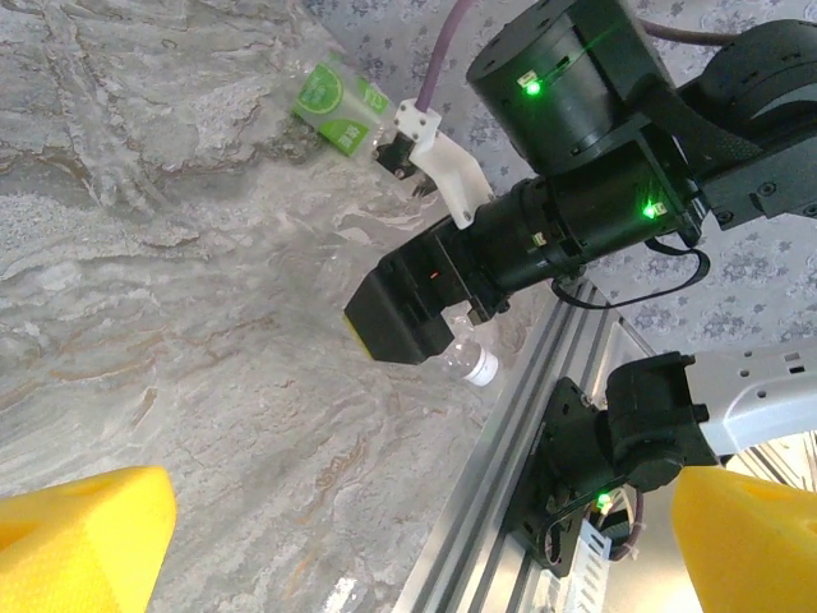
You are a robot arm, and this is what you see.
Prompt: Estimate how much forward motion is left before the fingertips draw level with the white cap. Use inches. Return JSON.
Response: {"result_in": 11.6}

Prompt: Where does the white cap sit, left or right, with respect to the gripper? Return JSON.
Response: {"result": "right"}

